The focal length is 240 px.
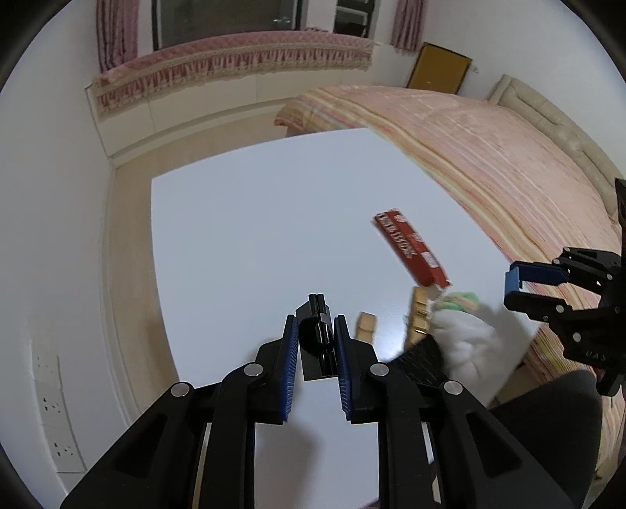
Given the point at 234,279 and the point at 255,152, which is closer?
the point at 234,279

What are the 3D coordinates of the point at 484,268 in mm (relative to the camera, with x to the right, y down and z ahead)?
(182, 3, 212)

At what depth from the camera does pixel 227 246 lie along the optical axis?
0.196 meters

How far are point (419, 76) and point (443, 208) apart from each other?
2.863 meters

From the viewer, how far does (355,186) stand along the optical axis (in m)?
0.256

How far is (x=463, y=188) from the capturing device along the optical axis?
0.445m

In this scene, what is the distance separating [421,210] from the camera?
0.810 ft

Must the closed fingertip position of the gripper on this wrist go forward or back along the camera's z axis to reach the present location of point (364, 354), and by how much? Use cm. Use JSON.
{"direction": "back", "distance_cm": 4.4}

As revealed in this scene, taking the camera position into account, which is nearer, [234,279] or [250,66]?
[234,279]

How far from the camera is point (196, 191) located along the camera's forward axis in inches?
9.10

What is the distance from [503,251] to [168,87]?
157.5 cm

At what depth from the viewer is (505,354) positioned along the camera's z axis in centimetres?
16.0

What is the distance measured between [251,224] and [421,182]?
22.0 centimetres

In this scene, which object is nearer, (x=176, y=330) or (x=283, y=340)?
(x=283, y=340)

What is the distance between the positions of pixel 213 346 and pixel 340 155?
267mm

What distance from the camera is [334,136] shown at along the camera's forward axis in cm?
32.0

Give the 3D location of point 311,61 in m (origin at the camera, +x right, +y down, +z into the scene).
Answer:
(-0.031, -1.344, 1.157)

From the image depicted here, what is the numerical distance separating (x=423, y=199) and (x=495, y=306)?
0.149 m

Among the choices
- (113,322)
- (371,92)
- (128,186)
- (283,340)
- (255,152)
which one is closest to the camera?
(283,340)

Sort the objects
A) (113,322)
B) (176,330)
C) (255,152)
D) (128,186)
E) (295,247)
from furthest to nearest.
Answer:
(128,186)
(113,322)
(255,152)
(295,247)
(176,330)

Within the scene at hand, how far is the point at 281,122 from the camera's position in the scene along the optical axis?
77.6cm

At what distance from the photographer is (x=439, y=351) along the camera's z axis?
126mm

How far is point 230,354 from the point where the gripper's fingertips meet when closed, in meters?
0.066

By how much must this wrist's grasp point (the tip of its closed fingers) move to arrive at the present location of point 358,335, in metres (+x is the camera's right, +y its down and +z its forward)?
(0.030, 0.014, 0.031)

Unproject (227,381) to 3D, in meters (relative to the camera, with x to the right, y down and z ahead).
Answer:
(-0.029, 0.038, 0.069)

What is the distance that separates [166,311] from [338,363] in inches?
5.56

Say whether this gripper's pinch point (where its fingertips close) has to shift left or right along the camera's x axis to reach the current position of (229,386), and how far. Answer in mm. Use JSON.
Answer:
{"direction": "left", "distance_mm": 28}
